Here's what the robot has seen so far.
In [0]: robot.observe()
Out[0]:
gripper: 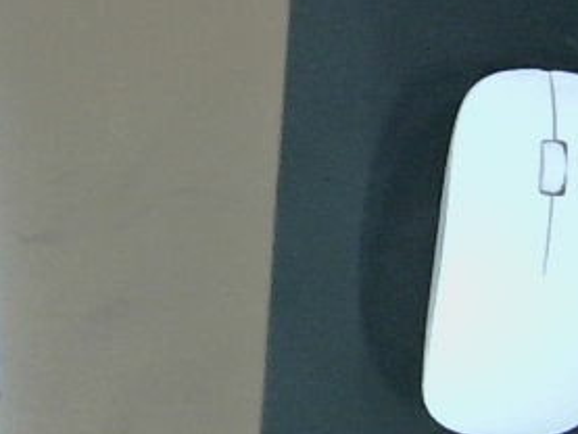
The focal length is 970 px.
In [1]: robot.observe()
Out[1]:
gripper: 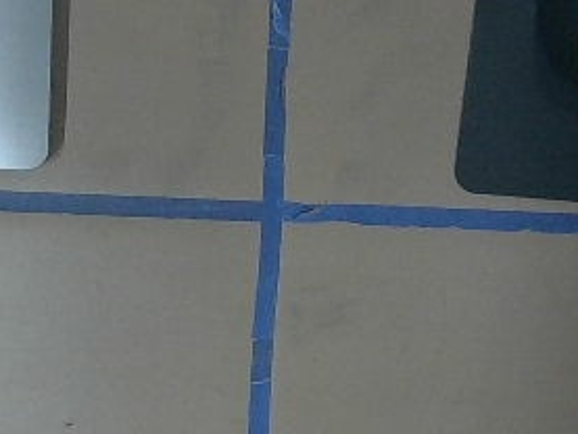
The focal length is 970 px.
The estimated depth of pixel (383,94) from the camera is 0.459m.
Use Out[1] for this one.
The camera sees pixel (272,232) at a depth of 0.464m.
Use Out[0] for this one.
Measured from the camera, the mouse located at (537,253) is 0.282m away.
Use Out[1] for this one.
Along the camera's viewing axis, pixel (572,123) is 0.470m out.
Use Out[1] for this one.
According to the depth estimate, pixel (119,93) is 0.447m from the camera.
